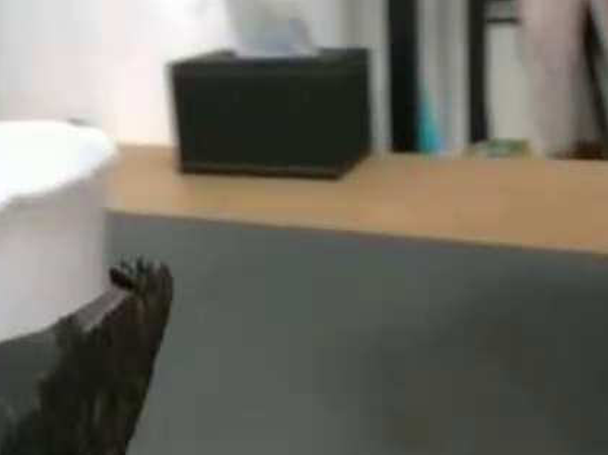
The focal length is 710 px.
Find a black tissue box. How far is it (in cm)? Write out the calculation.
Position in the image: (252, 115)
Opposite edges: (175, 116), (369, 112)
Size in pixels = sqrt((369 - 175)^2 + (116 - 112)^2) = 194 px
Actual size ≈ 21.8 cm
Depth = focal length * actual size / size in pixels = 710 * 21.8 / 194 = 79.8 cm
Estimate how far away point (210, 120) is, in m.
0.782
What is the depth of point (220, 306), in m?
0.499
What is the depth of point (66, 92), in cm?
97.2
